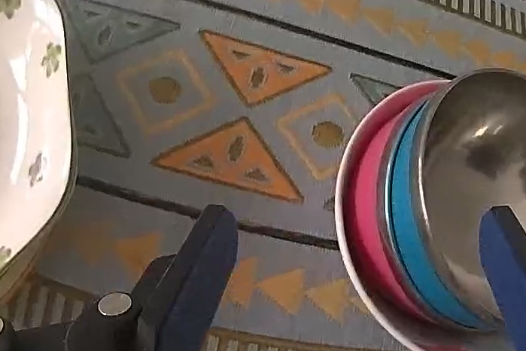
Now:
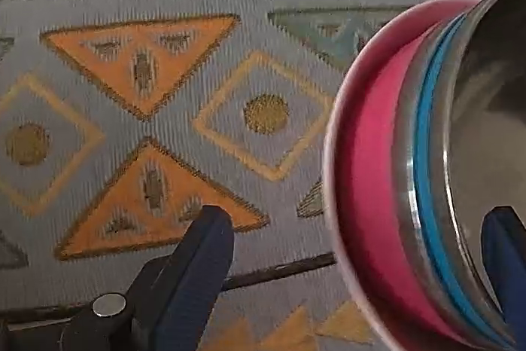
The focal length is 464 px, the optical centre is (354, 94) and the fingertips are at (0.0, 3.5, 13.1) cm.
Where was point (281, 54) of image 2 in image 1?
[350, 101]
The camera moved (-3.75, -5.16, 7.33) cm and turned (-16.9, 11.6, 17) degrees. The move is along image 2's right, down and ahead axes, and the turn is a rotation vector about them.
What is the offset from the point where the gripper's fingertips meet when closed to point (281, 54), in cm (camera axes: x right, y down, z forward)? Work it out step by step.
Match in image 1: (350, 101)
Lens distortion: small
With the camera's turn undone = (350, 101) rotated by (16.9, -11.6, -17) degrees = (234, -24)
Parallax in y = -24 - 54 = -78 px
Pixels from centre = -24 - 94 = -118 px
Depth = (focal length * move down - pixels from centre * move ahead) / parallax = (464 * (-5.16) - (-118) * 7.33) / (-78) = (-2394.24 - (-864.94)) / (-78) = -1529.3 / (-78) = 19.6 cm
Right of the camera = (x - centre x) * depth / focal length = (281 - 354) * 19.6 / 464 = -3.1 cm
Down from the camera = (y - centre y) * depth / focal length = (54 - 94) * 19.6 / 464 = -1.7 cm
From the fingertips = (right, down, depth) - fingertips = (-3.1, -1.7, 19.6) - (0.0, 3.5, 13.1) = (-3.1, -5.2, 6.5) cm
Would the fingertips close on that exact spot? no
